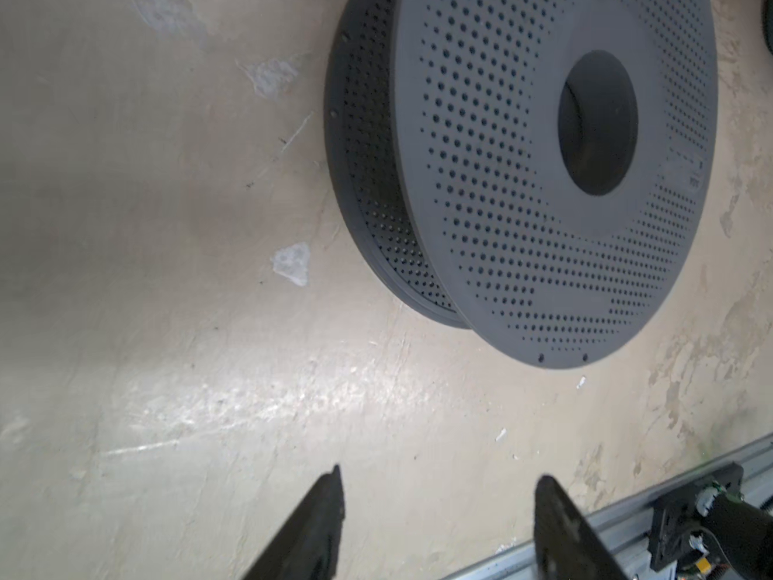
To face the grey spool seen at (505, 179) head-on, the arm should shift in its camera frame up.
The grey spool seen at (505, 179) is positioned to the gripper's right.
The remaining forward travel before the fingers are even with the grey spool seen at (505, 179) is 80 millimetres.
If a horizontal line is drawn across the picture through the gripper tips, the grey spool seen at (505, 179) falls above it.
